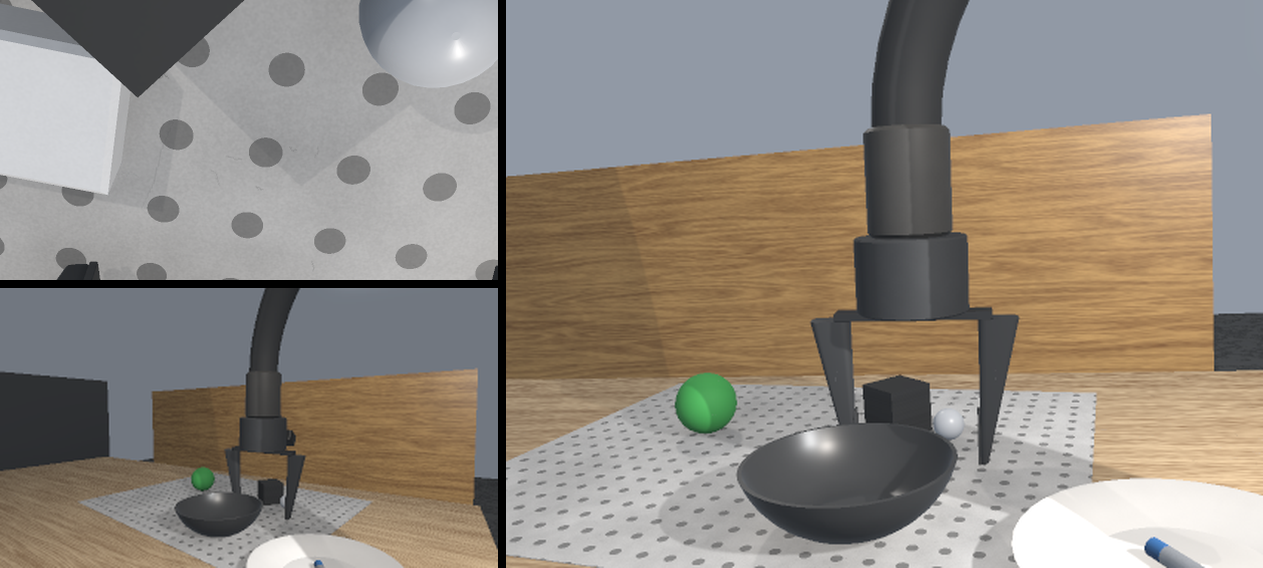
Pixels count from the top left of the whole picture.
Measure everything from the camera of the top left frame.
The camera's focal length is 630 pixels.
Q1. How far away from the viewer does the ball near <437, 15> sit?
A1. ~9.9 centimetres

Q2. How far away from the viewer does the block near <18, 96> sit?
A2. ~11.8 centimetres

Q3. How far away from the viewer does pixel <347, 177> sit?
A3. ~14.3 centimetres

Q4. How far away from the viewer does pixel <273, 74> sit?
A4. ~13.2 centimetres

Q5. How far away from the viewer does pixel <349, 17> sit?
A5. ~12.6 centimetres

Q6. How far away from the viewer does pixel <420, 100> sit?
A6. ~13.4 centimetres

